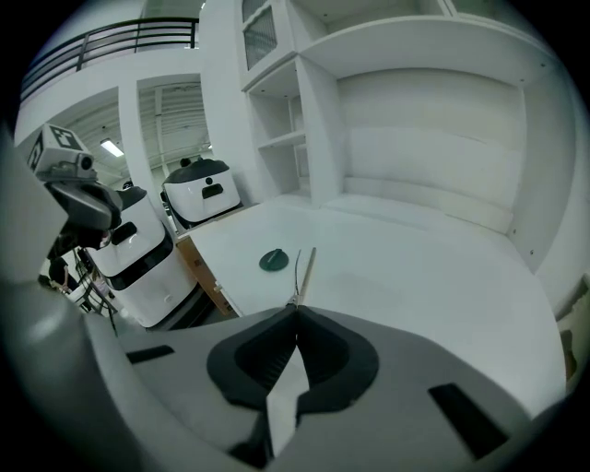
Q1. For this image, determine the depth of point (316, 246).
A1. Its depth is about 28.8cm.

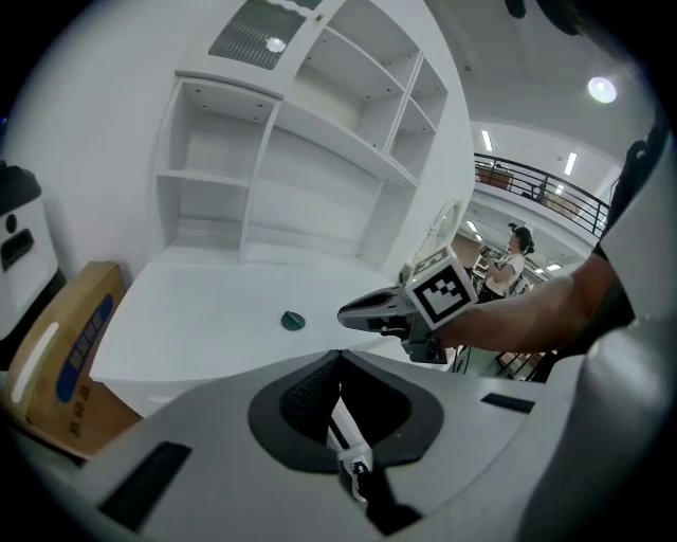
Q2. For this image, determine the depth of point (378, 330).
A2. Its depth is about 22.5cm.

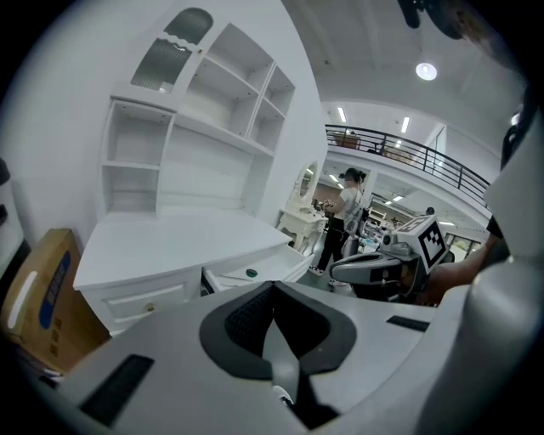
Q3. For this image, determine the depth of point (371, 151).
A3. Its depth is about 328.9cm.

